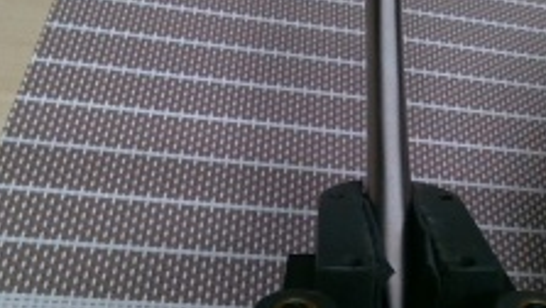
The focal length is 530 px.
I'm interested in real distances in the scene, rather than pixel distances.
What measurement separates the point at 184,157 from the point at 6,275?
0.047 m

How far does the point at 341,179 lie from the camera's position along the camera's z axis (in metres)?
0.138

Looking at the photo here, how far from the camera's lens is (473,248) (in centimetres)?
7.8

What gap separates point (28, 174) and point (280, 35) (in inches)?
3.08

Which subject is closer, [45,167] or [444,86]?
[45,167]

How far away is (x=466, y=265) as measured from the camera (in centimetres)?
7.5

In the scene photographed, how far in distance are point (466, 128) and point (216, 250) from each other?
0.261ft

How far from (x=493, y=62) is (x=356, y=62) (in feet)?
0.149

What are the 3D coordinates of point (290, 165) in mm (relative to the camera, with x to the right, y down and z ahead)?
(5, 3, 139)

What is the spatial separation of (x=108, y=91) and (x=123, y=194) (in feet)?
0.102

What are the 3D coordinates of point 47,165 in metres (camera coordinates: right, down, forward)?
(-0.053, 0.003, 0.134)

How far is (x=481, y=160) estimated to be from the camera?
5.69 inches

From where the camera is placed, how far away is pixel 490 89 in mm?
159

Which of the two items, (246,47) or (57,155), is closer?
(57,155)

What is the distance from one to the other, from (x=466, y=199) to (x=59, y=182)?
10.2 cm

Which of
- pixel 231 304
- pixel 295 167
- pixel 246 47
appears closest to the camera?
pixel 231 304

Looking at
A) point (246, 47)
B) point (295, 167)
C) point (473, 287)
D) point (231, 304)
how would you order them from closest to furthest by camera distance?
point (473, 287) → point (231, 304) → point (295, 167) → point (246, 47)

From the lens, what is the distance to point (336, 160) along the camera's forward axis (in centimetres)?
14.1

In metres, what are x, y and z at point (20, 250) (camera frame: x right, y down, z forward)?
(-0.055, 0.021, 0.122)

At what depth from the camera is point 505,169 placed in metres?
0.143

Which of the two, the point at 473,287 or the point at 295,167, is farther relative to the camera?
the point at 295,167

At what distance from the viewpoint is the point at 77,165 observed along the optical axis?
0.442 ft

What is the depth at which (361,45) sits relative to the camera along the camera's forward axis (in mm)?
164
